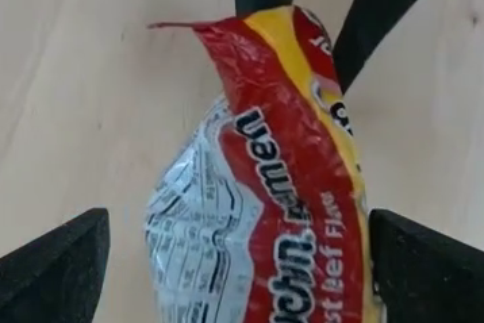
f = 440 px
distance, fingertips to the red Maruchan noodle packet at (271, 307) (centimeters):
2
